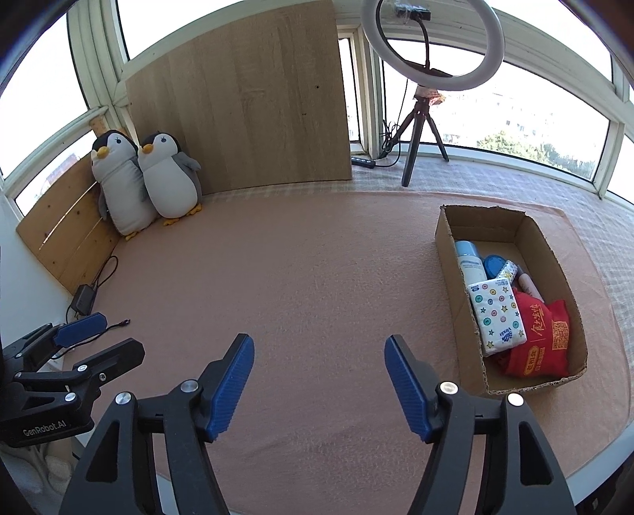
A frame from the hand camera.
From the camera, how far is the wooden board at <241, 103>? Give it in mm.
397mm.
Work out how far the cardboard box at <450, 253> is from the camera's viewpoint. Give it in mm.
265mm.
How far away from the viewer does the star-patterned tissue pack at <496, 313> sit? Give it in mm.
192mm.
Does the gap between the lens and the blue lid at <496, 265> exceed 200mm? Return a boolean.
True
